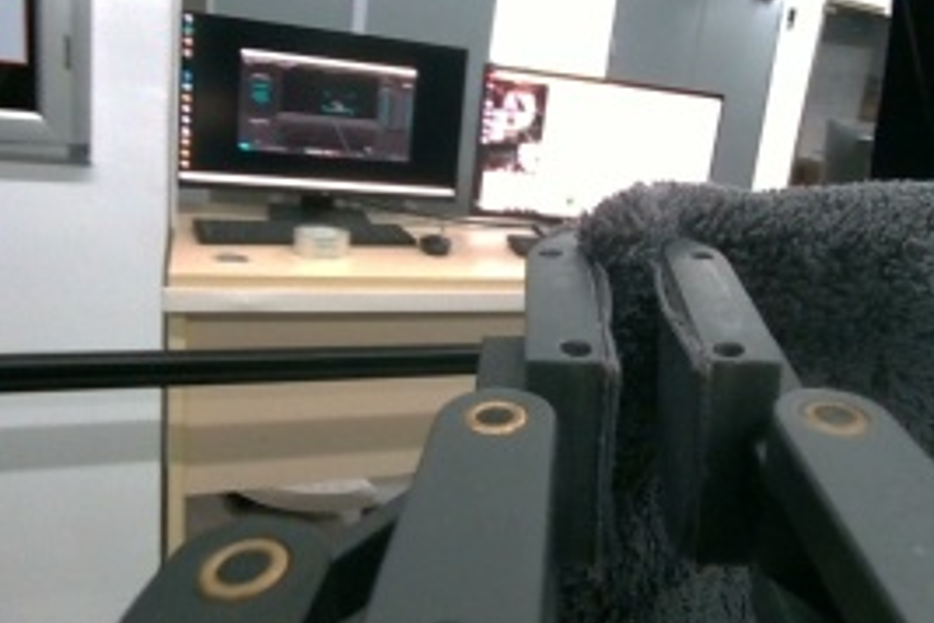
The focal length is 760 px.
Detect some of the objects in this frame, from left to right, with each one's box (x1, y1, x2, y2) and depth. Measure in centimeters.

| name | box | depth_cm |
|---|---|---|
| wooden desk | [164, 217, 525, 550] | 135.6 |
| black computer monitor | [178, 10, 469, 210] | 163.0 |
| black keyboard | [192, 217, 416, 245] | 148.0 |
| tape roll | [294, 224, 350, 259] | 141.6 |
| black computer monitor | [472, 63, 724, 220] | 181.7 |
| black computer monitor | [822, 119, 875, 182] | 243.2 |

